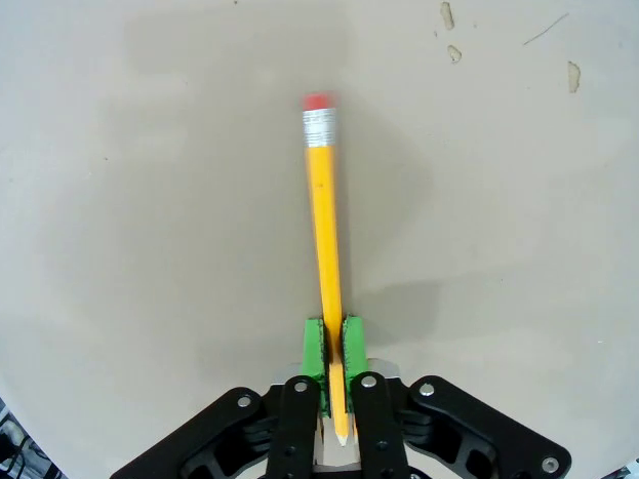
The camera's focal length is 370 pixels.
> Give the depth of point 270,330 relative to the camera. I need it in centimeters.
15.9 cm
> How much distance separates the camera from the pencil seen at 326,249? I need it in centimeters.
13.7 cm
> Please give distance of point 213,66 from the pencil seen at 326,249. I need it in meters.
0.078 m
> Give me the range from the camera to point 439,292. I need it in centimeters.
15.3 cm
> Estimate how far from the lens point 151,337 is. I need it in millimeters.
161 mm
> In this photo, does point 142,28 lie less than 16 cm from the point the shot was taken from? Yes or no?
yes
